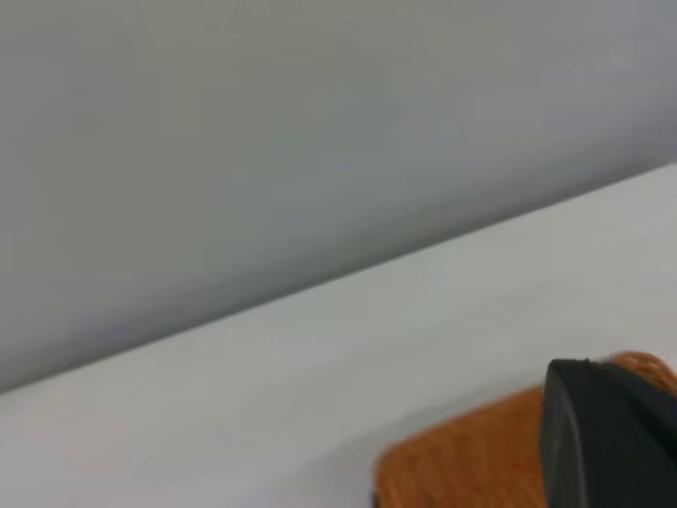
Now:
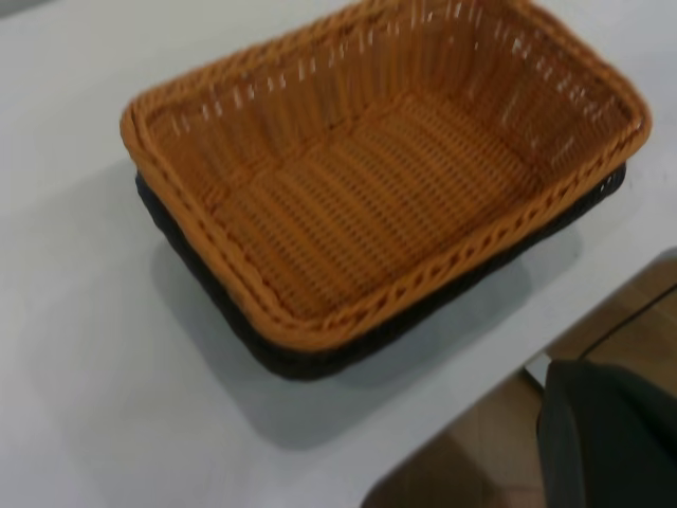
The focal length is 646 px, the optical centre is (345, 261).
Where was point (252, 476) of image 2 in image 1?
out of view
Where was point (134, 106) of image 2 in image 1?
[386, 456]
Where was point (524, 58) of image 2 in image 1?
out of view
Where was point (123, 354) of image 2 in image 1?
out of view
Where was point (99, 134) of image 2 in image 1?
[340, 418]
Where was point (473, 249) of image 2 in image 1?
out of view
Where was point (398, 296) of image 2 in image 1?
out of view
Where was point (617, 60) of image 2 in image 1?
out of view
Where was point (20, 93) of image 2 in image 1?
[287, 373]
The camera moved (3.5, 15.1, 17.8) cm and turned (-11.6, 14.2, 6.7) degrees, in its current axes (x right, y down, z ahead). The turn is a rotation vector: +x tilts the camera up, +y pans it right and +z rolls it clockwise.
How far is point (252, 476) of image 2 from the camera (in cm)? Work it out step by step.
Match in image 1: out of view, so can't triangulate
Depth by eye ≈ 41.8 cm
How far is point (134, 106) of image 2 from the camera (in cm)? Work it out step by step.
Match in image 1: (386, 456)
Lens distortion: small
With the camera's turn undone = (386, 456) rotated by (11.6, -14.2, -6.7) degrees = (240, 324)
Parallax in y = 324 - 106 = 218 px
Pixels from centre = 324 - 261 = 63 px
Depth = (focal length × move down - pixels from centre × move ahead) / parallax = (646 × 15.1 - 63 × 17.8) / 218 = (9754.6 - 1121.4) / 218 = 8633.2 / 218 = 39.6 cm
